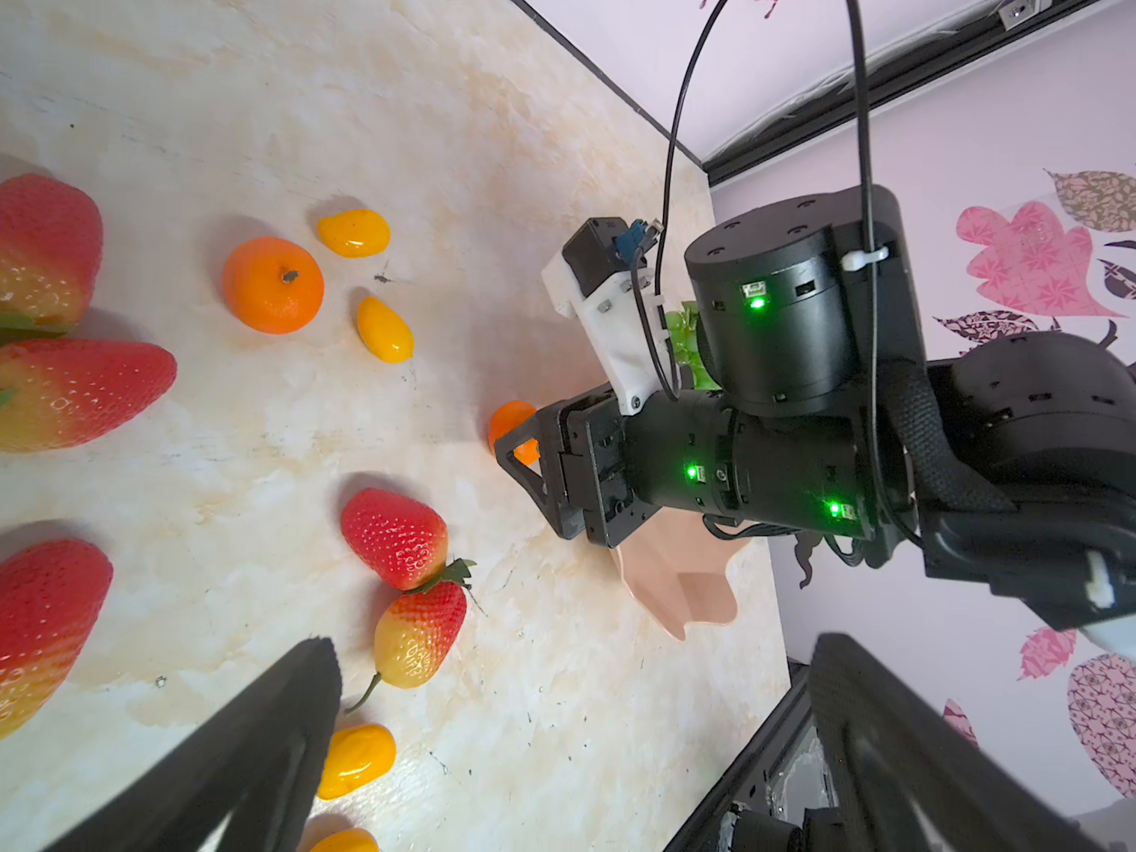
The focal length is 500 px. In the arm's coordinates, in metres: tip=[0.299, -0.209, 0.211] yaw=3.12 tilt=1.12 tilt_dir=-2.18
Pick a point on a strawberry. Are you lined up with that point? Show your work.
Strawberry: pixel (11, 254)
Going straight down, the gripper lands at: (220, 629)
Error right in the image ≈ -0.095 m
Error up in the image ≈ 0.108 m
Image right, in the arm's axes = (cos(yaw), sin(yaw)) = (cos(3.12), sin(3.12)) = (-1.000, 0.022)
Image up, in the arm's axes = (-sin(yaw), cos(yaw)) = (-0.022, -1.000)
Move = error right · image right + error up · image up = -0.095 · (-1.000, 0.022) + 0.108 · (-0.022, -1.000) = (0.093, -0.110) m
New position = tip + move = (0.299, -0.209) + (0.093, -0.110) = (0.392, -0.319) m
Distance to move = √(0.093² + (-0.110)²) = 0.144 m
Lined up (within 0.02 m)? 0.144 ≥ 0.02, so no
